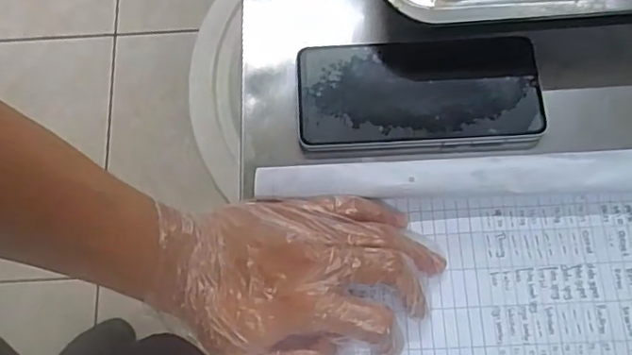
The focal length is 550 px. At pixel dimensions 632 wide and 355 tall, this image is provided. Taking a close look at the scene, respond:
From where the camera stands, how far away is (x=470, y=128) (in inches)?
14.48

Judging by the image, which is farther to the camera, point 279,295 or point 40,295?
point 40,295

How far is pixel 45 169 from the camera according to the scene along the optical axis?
25.2 cm

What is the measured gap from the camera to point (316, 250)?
30.3 centimetres

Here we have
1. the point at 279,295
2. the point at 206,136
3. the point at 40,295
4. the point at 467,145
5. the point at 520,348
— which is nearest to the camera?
the point at 279,295

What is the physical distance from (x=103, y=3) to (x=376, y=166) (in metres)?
1.346

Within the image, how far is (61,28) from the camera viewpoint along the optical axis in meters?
1.452

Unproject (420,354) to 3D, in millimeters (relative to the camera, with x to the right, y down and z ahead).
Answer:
(63, 107, 330)

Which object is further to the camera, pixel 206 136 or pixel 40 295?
pixel 40 295

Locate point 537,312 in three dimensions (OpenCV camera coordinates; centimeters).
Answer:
(13.5, 8.3, 33.4)

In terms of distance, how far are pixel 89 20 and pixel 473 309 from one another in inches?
55.39

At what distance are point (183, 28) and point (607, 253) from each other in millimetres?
1241

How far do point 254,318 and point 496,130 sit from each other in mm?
200

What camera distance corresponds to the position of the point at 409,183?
0.342 m

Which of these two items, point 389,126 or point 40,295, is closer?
point 389,126

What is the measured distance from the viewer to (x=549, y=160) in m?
0.343

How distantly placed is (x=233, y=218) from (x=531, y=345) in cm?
19.4

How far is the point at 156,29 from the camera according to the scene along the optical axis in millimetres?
1386

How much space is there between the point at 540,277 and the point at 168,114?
1.276 m

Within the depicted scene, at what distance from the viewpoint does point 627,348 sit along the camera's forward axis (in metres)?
0.326

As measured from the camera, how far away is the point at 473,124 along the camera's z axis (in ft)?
1.208

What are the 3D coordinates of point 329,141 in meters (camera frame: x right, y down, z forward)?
(0.009, -0.024, 0.367)

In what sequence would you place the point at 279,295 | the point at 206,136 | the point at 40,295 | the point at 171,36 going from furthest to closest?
the point at 171,36 > the point at 40,295 > the point at 206,136 > the point at 279,295
